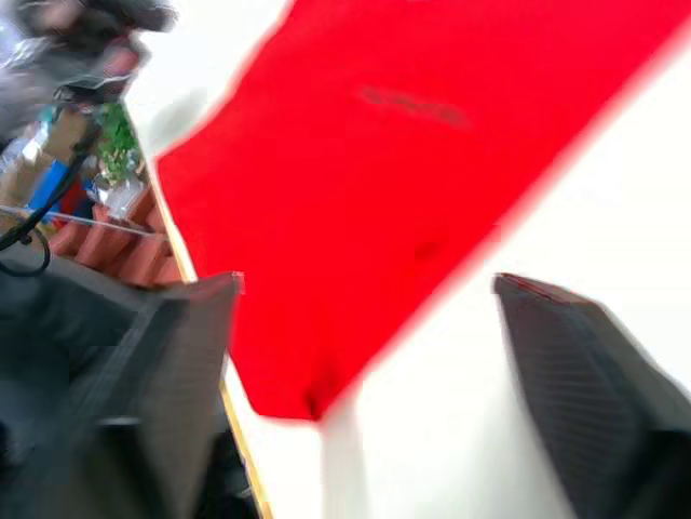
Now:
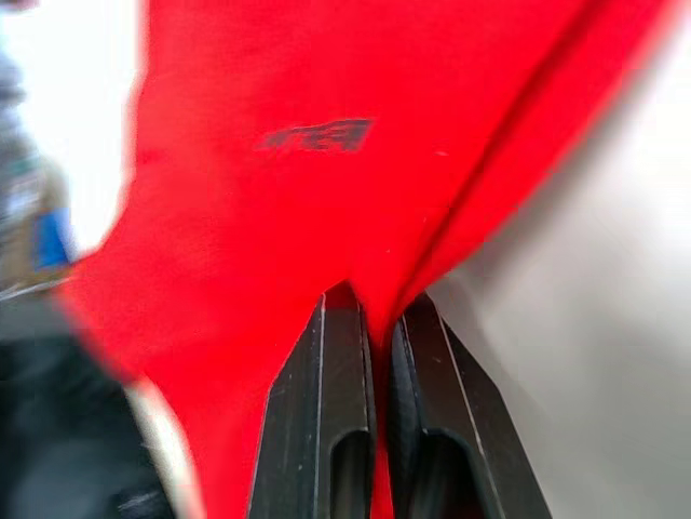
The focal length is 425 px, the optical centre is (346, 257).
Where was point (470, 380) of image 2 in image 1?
on the gripper
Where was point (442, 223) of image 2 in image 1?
moved
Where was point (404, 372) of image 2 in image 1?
on the gripper
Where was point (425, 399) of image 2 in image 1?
on the gripper
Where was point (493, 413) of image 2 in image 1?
on the gripper
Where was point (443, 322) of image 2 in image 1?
on the gripper
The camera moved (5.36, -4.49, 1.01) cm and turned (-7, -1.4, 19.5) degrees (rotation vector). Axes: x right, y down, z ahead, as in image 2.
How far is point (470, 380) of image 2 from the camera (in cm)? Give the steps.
Same point in image 1: it moves with the camera, so can't triangulate
Depth: about 6.3 cm
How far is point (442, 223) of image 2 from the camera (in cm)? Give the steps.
Same point in image 1: it moved, so can't triangulate
Depth: about 7.2 cm
